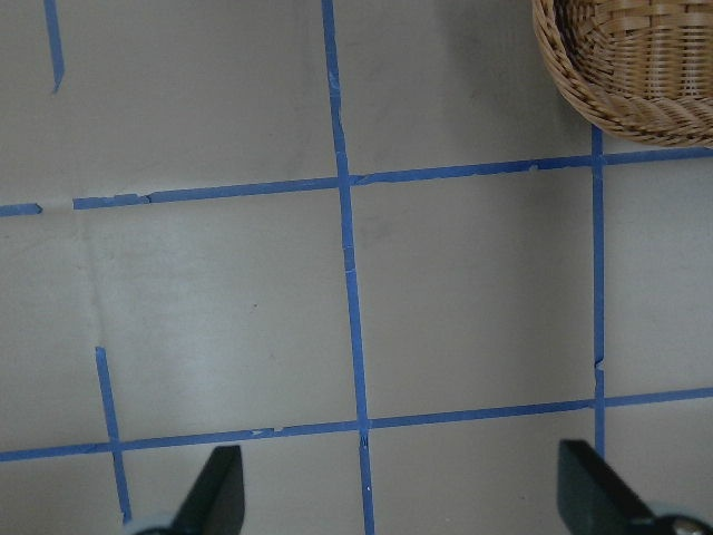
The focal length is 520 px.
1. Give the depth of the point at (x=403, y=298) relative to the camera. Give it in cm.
Roughly 49.5 centimetres from the viewpoint.
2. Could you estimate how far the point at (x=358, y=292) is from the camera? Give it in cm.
Estimated at 49.3 centimetres.
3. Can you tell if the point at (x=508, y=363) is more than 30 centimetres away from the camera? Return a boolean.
true
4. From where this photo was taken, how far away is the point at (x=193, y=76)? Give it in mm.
Approximately 461 millimetres.
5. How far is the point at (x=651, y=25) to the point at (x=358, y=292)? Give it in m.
Roughly 0.353 metres.
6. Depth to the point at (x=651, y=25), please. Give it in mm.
It's about 454 millimetres away.
